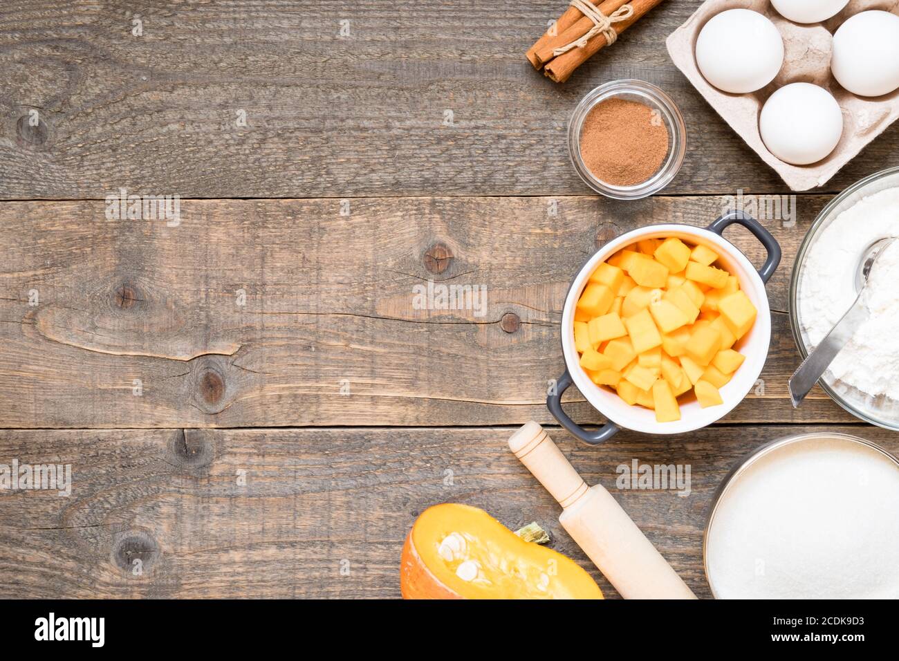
> Camera distance of the white egg at (x=739, y=51)?
45.3 centimetres.
> What's the range from the camera to the spot at (x=326, y=383)?
50.1 centimetres.
> Depth estimate for the halved pumpkin at (x=483, y=560), please.
45.7 centimetres.
> the camera and the wooden rolling pin at (x=599, y=522) less than 90 centimetres apart?
Yes.
> What is the distance between the camera and the white ceramic baking pot at (x=745, y=344)?
45.7 centimetres.
